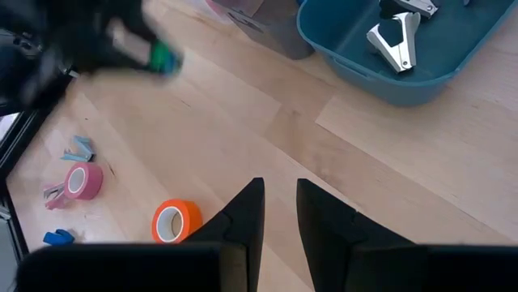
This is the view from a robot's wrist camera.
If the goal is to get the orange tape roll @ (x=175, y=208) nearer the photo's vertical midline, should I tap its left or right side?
left
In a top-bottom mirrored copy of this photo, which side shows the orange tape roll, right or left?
left
